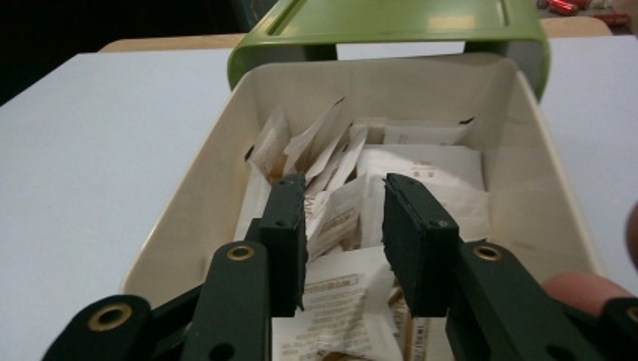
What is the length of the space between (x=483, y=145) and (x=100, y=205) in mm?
318

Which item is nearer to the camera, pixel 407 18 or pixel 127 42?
pixel 407 18

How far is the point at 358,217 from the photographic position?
0.152 metres

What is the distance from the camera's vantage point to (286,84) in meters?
0.180

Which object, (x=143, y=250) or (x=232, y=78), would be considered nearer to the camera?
(x=143, y=250)

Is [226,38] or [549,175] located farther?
[226,38]

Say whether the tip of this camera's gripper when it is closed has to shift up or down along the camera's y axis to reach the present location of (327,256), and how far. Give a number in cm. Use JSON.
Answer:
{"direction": "down", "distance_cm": 2.7}

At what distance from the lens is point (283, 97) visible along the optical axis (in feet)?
0.608

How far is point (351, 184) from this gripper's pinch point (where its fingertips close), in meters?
0.040

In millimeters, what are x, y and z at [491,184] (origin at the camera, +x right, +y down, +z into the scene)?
(88, 2, 167)

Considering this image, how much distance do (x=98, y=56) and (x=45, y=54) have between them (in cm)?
62.5

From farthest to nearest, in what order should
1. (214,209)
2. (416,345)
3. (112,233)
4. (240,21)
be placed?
(240,21) > (112,233) > (214,209) > (416,345)

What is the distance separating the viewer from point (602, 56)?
12.69 inches

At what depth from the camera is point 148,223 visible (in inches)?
10.87

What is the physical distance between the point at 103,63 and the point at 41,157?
0.740 ft

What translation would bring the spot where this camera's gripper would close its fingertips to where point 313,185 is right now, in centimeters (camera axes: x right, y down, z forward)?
(-1.1, -0.4, 6.0)

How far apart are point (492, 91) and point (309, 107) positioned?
0.311 feet

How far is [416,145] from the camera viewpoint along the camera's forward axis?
181 millimetres

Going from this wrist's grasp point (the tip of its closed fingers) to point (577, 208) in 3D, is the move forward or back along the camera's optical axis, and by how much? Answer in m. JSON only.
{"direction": "back", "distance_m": 0.018}

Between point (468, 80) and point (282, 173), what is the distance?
105mm

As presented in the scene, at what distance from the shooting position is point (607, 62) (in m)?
0.315

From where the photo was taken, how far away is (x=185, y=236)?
0.131 meters

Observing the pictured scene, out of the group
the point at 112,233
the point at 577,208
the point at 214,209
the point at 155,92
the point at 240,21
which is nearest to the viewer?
the point at 577,208

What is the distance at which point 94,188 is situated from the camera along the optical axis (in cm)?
31.6

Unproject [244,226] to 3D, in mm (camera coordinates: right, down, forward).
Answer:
(-35, 22, 157)

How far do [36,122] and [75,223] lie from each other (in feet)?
0.783

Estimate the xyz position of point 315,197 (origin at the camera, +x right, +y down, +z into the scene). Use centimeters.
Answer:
(-0.2, 0.9, 16.3)
